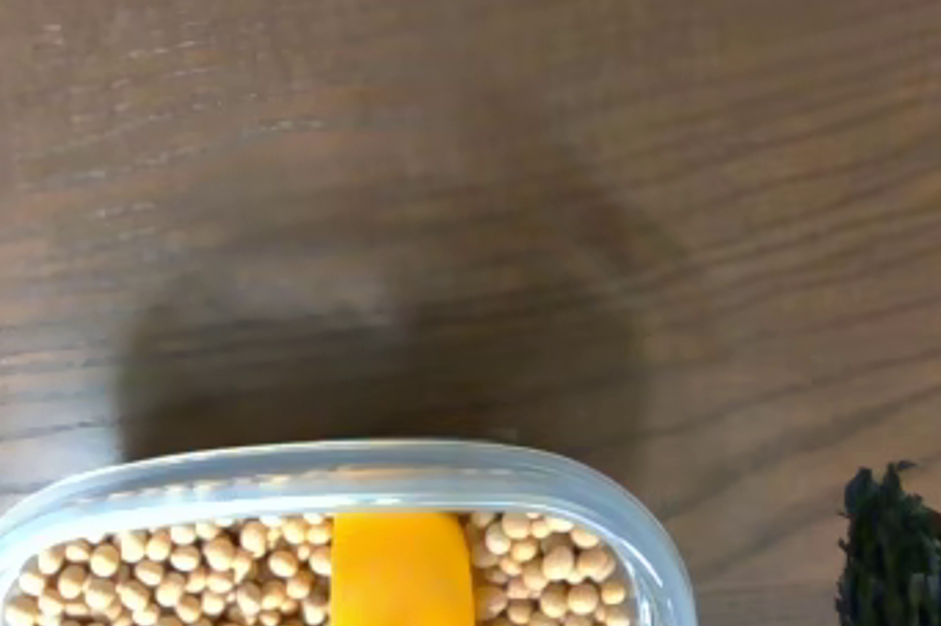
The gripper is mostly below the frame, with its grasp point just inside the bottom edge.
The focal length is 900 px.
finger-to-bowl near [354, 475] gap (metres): 0.089
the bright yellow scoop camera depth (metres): 0.188
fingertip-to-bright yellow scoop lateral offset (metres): right 0.009
